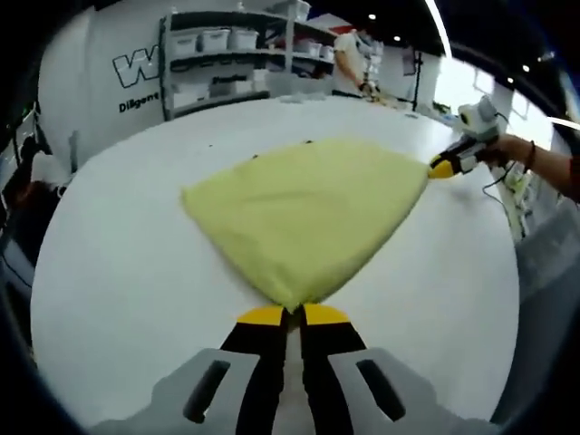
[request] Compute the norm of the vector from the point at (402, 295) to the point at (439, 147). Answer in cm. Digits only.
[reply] 63.2
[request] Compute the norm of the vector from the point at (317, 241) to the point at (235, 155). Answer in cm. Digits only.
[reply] 24.0
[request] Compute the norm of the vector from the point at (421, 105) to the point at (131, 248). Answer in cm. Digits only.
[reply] 372.8
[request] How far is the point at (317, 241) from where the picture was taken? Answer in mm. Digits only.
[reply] 152
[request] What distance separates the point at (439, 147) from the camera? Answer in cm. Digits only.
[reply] 49.2
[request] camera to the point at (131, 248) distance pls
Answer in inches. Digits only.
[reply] 6.0
